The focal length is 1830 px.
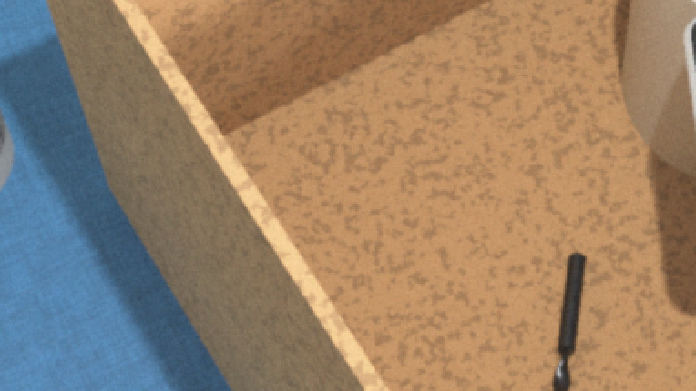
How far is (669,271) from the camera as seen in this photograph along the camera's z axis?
64.9 cm

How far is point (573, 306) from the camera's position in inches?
25.12

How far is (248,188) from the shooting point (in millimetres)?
426

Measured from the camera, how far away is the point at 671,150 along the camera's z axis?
662 millimetres
